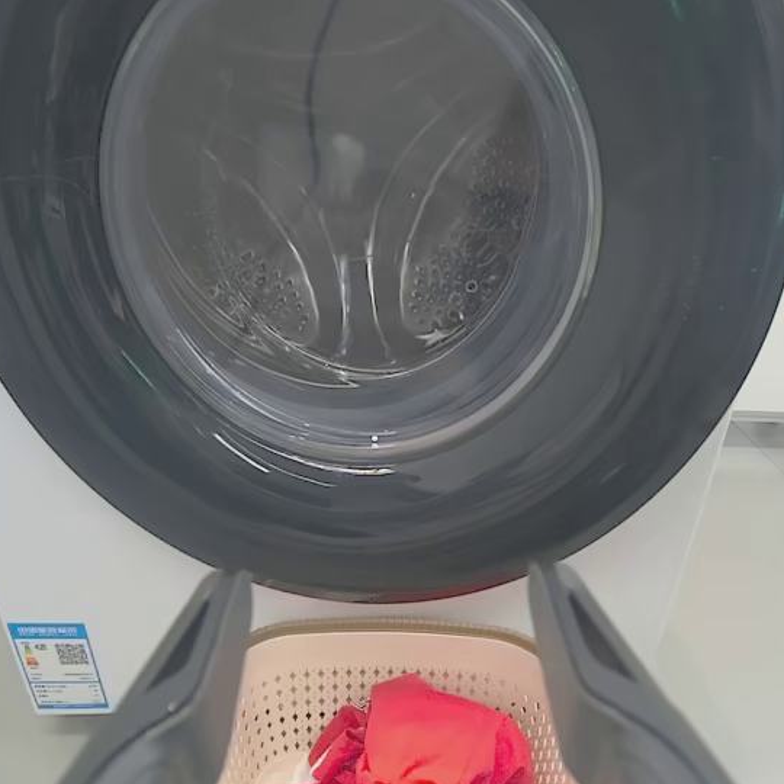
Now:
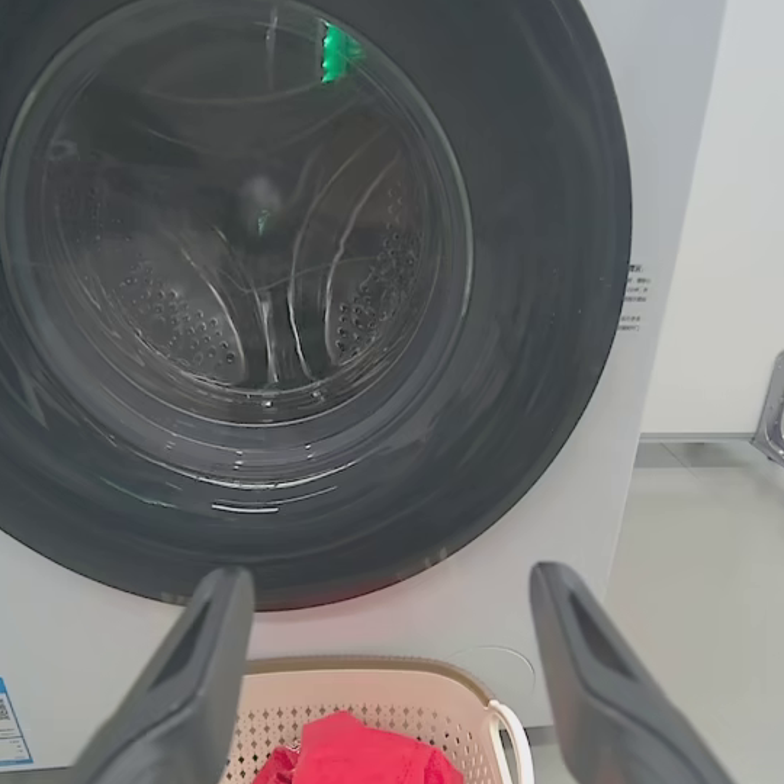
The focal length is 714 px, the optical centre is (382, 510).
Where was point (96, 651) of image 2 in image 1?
[172, 603]
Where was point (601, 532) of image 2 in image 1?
[682, 507]
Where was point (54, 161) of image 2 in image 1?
[154, 113]
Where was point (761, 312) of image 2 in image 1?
out of view
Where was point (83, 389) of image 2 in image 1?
[172, 344]
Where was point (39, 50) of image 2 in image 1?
out of view
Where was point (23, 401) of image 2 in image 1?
[116, 354]
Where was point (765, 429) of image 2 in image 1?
out of view
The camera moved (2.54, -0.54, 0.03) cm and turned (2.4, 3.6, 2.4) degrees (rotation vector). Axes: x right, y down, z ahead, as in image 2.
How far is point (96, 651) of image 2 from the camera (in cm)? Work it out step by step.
Match in image 1: (172, 603)
Lens distortion: small
With the camera's turn undone = (172, 603) rotated by (-2.4, -3.6, -2.4) degrees = (126, 646)
Parallax in x = 126 - 96 = 30 px
Pixels from centre = 126 - 382 = -256 px
Depth = (focal length * move right - pixels from centre * move ahead) / parallax = (714 * 2.54 - (-256) * 0.03) / 30 = (1813.56 - (-7.68)) / 30 = 1821.24 / 30 = 60.7 cm
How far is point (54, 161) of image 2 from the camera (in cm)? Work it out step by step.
Match in image 1: (154, 113)
Lens distortion: too large to triangulate
Depth ≈ 44.0 cm
